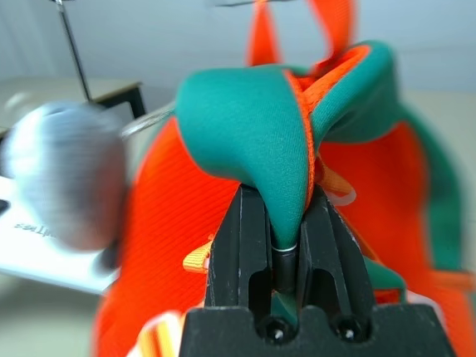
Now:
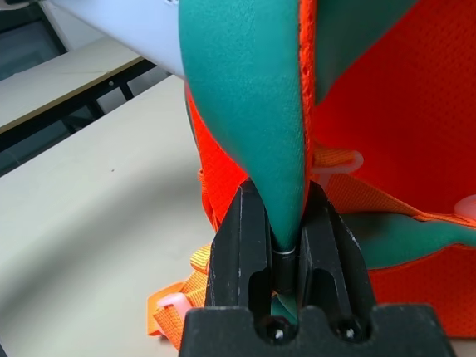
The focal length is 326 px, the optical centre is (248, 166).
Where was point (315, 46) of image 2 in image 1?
moved
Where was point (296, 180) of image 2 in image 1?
moved
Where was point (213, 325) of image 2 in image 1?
on the gripper
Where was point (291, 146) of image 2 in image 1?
moved
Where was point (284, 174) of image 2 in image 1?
moved
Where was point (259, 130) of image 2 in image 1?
moved
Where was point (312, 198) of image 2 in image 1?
on the gripper
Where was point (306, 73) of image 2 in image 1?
moved
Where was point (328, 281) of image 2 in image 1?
on the gripper
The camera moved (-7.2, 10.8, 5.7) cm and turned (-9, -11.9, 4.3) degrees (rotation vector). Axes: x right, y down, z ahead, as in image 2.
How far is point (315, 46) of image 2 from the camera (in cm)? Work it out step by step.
Match in image 1: it moved, so can't triangulate
Depth ~ 8.0 cm
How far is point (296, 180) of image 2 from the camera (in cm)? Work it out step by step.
Match in image 1: it moved, so can't triangulate
Depth ~ 8.7 cm
